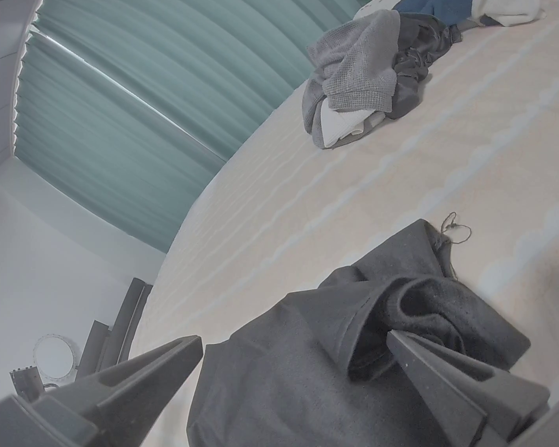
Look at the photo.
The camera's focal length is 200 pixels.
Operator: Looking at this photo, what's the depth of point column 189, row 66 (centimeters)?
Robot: About 116.0 centimeters from the camera.
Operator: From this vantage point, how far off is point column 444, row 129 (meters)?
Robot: Maybe 0.157 meters.
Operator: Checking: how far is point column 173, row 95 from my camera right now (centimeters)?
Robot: I'd say 128.8 centimeters.
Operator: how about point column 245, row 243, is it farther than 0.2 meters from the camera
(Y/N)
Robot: Y.
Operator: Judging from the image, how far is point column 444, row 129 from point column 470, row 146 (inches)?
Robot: I get 1.6 inches.
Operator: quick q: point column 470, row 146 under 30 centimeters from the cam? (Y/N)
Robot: Y.
